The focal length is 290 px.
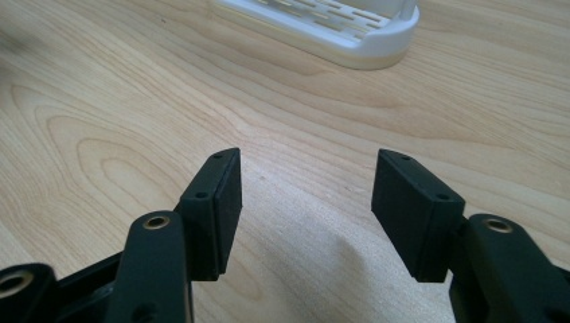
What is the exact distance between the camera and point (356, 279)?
114 millimetres

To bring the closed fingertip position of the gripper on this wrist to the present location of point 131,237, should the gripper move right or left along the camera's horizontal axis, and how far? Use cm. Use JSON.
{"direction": "left", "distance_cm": 4.2}

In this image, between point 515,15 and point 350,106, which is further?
point 515,15

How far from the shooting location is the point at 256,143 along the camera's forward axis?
15.4 cm

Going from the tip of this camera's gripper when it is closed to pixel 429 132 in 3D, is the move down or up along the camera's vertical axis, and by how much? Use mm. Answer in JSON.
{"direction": "up", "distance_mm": 22}

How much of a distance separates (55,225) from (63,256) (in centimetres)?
1.6

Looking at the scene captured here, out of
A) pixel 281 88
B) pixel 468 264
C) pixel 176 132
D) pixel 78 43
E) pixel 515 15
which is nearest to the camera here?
pixel 468 264

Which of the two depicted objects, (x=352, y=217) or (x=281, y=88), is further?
(x=281, y=88)

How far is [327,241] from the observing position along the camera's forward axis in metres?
0.12

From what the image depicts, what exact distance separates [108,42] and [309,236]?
0.662ft

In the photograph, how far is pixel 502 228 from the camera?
66 mm

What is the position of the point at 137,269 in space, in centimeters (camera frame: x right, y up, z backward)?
(-2.7, -2.0, -5.4)

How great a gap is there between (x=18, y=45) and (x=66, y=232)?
171mm

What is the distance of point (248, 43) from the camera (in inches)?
8.19

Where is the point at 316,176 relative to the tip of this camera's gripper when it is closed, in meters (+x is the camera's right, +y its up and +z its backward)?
(0.007, -0.001, -0.029)

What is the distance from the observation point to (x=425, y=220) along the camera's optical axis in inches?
2.80

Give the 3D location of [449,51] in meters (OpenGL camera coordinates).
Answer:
(0.115, 0.076, -0.202)

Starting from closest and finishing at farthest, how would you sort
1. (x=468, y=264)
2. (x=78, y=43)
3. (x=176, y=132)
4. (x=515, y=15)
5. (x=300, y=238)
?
(x=468, y=264) < (x=300, y=238) < (x=176, y=132) < (x=78, y=43) < (x=515, y=15)

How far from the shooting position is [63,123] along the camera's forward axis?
163 mm

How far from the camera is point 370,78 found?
185mm

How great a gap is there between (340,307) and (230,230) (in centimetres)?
5.6

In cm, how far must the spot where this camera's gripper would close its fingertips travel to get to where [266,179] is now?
3.3

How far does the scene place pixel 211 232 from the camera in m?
0.07

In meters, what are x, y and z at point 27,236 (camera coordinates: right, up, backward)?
(-0.110, -0.032, -0.124)

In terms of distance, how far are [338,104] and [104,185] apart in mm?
130

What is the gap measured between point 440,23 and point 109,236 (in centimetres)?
25.9

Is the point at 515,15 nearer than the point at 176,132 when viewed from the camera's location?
No
